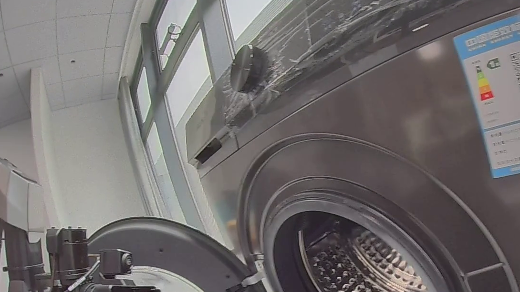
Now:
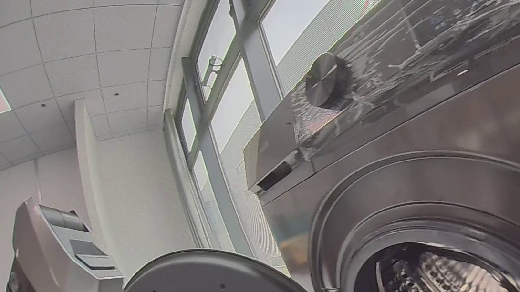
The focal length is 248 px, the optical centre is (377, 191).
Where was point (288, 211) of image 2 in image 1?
[219, 183]
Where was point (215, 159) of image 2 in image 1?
[169, 131]
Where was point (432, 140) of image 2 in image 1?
[321, 124]
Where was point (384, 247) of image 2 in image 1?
[292, 215]
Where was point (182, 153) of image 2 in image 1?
[136, 124]
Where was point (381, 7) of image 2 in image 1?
[291, 6]
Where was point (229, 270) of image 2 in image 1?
[167, 235]
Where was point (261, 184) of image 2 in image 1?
[198, 157]
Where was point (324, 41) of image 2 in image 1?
hidden
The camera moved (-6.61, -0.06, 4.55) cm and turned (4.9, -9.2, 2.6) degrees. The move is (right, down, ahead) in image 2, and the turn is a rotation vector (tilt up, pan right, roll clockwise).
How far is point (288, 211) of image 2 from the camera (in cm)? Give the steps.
Same point in image 1: (219, 183)
Lens distortion: too large to triangulate
Depth: about 38.6 cm
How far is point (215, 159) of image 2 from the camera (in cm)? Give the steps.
Same point in image 1: (169, 131)
Lens distortion: too large to triangulate
Depth: about 238.8 cm
